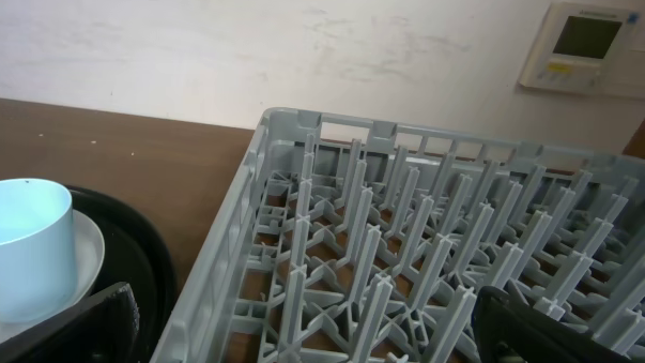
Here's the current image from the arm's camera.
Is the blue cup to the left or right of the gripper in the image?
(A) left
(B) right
(A)
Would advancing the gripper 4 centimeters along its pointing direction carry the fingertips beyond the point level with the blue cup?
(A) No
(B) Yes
(A)
